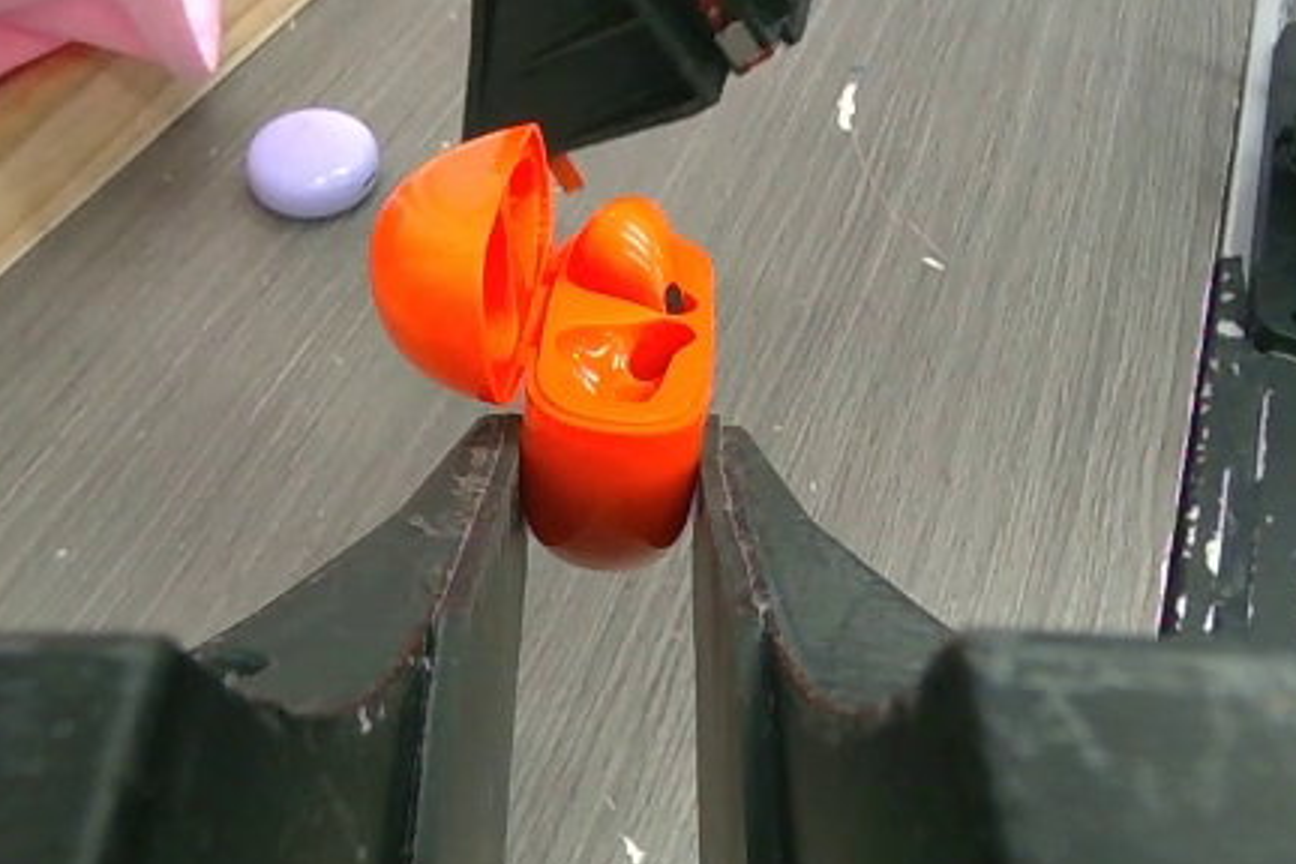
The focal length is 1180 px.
(1) If the image is split into two equal columns numbered 0 and 1 from the left, which holds the lilac round disc, column 0 or column 1? Answer in JSON.
Solution: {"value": "column 0"}
(2) If I flick the lilac round disc sideways toward whichever left-or-right border of the image is farthest, does it go left or right? Answer in JSON.
Solution: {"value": "right"}
